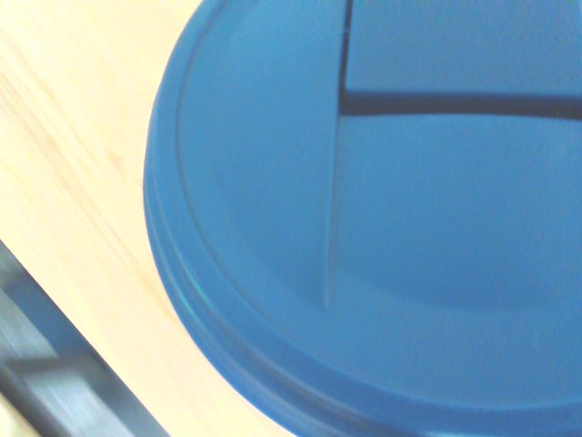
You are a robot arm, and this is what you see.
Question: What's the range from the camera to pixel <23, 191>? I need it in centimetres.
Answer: 40.6 cm

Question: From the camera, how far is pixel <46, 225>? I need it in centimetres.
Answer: 40.2 cm

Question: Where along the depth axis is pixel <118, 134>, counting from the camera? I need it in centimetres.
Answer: 41.1 cm

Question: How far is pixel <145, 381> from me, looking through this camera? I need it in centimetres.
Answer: 38.8 cm

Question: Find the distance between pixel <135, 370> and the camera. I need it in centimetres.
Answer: 38.8 cm

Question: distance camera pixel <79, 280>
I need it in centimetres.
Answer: 39.6 cm

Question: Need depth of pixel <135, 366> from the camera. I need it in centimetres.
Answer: 38.9 cm

